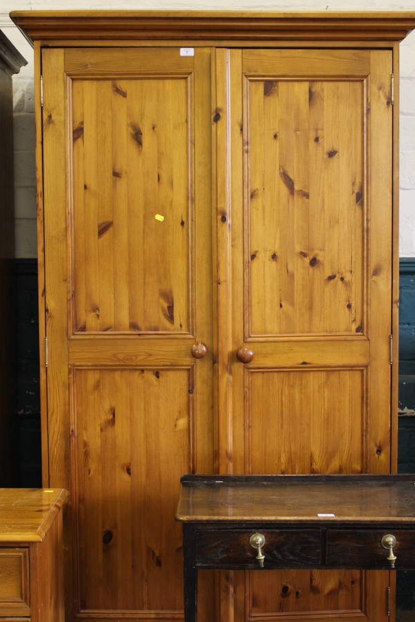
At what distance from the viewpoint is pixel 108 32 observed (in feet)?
7.32

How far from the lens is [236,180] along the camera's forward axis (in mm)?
2274

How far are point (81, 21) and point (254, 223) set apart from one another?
0.84m

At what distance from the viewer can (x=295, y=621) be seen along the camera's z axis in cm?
235

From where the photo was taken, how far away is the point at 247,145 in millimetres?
2273

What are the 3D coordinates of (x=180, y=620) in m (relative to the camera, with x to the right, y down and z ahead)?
(-0.09, 1.05, 2.33)

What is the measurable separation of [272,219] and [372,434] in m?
0.80

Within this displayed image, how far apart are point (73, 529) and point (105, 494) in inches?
6.3

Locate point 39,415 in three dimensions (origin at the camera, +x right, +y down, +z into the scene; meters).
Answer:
(-0.69, 0.43, 2.84)

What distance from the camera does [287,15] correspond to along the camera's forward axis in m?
2.19

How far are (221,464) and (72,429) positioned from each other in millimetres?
511

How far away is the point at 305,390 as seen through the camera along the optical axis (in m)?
2.33

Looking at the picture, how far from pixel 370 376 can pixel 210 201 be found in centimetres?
79

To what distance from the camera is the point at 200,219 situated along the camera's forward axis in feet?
7.51

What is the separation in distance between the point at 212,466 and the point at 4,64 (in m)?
1.65

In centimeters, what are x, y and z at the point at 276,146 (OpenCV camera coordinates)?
(23, -54, 228)

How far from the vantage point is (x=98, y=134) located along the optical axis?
2275 millimetres

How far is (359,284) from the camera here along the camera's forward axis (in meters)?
2.32
